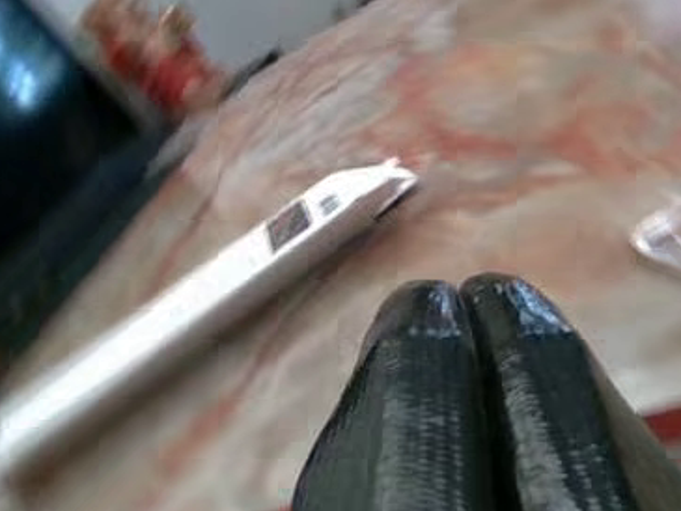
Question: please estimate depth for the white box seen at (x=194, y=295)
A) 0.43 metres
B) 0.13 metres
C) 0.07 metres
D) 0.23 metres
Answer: A) 0.43 metres

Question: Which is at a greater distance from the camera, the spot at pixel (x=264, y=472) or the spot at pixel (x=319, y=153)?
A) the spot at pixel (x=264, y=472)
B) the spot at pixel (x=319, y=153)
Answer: B) the spot at pixel (x=319, y=153)

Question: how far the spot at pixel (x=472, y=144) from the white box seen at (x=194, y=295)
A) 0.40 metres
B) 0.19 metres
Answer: B) 0.19 metres

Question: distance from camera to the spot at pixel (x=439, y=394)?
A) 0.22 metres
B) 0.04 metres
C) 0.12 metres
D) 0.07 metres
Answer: D) 0.07 metres

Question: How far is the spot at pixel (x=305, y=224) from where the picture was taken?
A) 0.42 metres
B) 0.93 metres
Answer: A) 0.42 metres

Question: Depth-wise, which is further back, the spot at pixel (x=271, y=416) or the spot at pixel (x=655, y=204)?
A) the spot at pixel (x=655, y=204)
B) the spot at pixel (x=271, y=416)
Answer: B) the spot at pixel (x=271, y=416)

